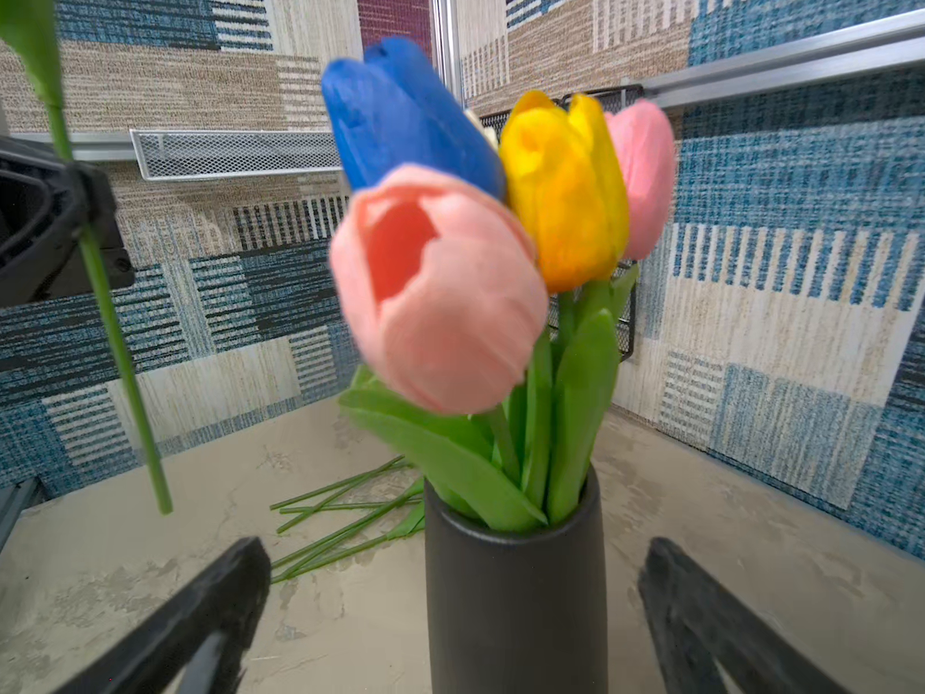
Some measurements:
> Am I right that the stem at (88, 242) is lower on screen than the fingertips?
No.
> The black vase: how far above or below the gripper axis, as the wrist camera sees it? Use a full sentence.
In the gripper frame, the vertical correction needed to align with the black vase is 4.3 cm down.
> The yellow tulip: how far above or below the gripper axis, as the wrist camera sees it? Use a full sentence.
In the gripper frame, the vertical correction needed to align with the yellow tulip is 7.7 cm up.
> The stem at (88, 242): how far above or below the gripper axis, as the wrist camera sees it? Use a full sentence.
In the gripper frame, the vertical correction needed to align with the stem at (88, 242) is 5.1 cm up.
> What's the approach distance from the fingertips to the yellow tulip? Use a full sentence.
The gripper's remaining advance to be level with the yellow tulip is 2.9 cm.
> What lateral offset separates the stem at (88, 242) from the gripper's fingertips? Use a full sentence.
The left/right displacement of the stem at (88, 242) relative to the tool tip is 14.3 cm to the left.
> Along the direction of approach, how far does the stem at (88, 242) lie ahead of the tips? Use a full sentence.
Measured along the approach axis, the fingertips are short of the stem at (88, 242) by 9.5 cm.
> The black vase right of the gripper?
Yes
